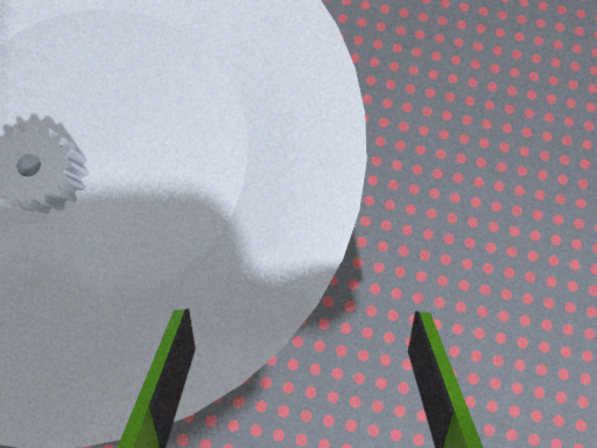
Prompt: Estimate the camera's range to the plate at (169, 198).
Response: 0.175 metres

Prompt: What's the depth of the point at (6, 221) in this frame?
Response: 0.172 metres

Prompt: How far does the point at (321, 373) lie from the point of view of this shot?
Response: 0.170 metres

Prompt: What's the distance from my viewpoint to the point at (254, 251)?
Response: 0.167 metres

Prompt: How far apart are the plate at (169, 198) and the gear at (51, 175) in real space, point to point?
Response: 0.045 metres

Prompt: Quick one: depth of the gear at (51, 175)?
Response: 0.161 metres

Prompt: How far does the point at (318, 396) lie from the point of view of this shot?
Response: 0.169 metres

